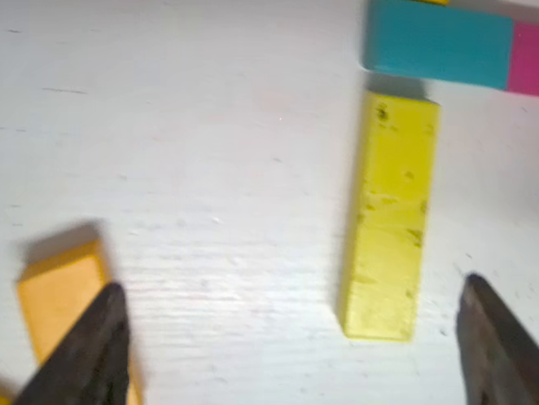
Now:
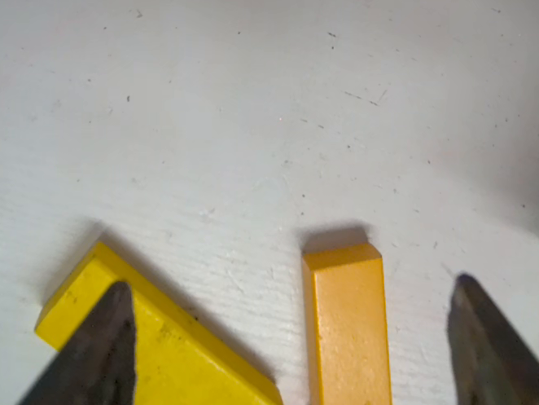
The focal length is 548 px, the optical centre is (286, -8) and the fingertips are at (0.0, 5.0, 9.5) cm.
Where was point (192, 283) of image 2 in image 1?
out of view
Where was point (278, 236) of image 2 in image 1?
out of view
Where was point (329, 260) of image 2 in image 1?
[43, 267]
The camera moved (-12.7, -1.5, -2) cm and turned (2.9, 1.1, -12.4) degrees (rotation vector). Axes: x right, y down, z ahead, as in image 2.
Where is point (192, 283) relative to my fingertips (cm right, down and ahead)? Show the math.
In image 1: out of view, so can't triangulate
Estimated depth ≈ 20.8 cm
Right of the camera ≈ -3.6 cm
Down from the camera ≈ 10.4 cm
From the fingertips = (right, down, depth) - fingertips = (-3.6, 10.4, 20.8) - (0.0, 5.0, 9.5) = (-3.6, 5.4, 11.3) cm
Between the fingers? no
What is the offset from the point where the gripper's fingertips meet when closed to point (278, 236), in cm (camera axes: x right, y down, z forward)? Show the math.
In image 1: out of view, so can't triangulate
Estimated depth ≈ 21.6 cm
Right of the camera ≈ -0.3 cm
Down from the camera ≈ 9.0 cm
From the fingertips = (right, down, depth) - fingertips = (-0.3, 9.0, 21.6) - (0.0, 5.0, 9.5) = (-0.3, 4.0, 12.1) cm
Between the fingers? no
